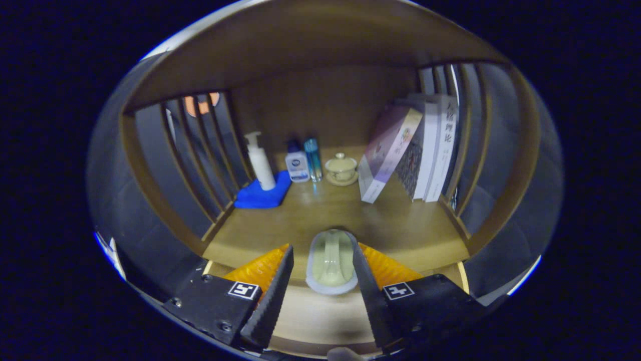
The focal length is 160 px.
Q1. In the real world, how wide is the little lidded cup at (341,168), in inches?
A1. Approximately 3.0 inches.

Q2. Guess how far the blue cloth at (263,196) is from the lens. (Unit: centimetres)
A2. Approximately 38.6 centimetres.

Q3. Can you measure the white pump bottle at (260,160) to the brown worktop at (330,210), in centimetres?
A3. Approximately 22.8 centimetres.

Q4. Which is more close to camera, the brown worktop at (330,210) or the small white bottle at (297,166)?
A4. The brown worktop.

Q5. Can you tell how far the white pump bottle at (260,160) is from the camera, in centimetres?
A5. Approximately 39.0 centimetres.

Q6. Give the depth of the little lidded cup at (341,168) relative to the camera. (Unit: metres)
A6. Approximately 0.394 metres.

